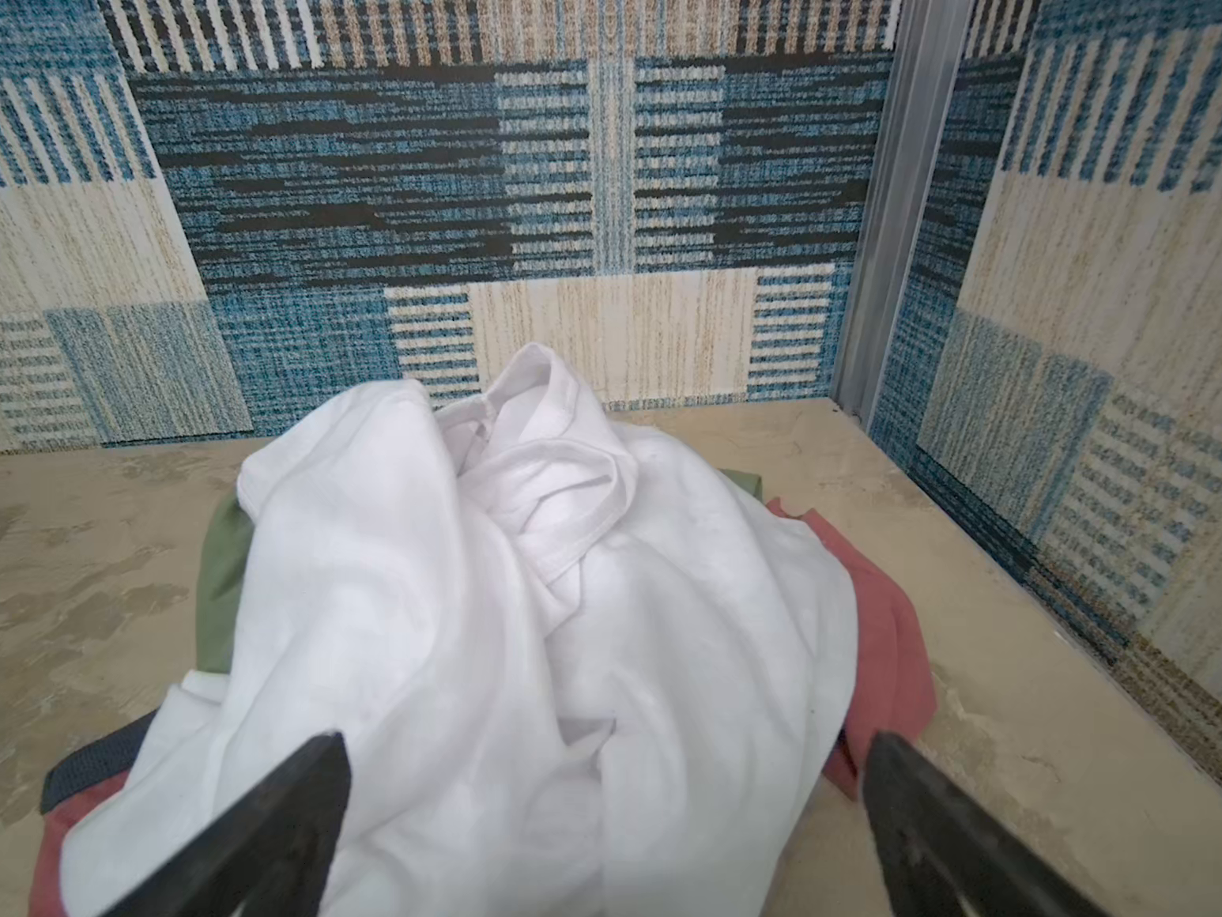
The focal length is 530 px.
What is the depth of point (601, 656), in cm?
15.8
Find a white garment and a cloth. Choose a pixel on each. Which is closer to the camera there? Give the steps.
White garment: pixel (562, 634), depth ≈ 16.3 cm
Cloth: pixel (894, 677), depth ≈ 22.2 cm
Comparison: 16.3 < 22.2
Closer: white garment
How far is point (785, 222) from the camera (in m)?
0.457
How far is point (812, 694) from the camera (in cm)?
18.3
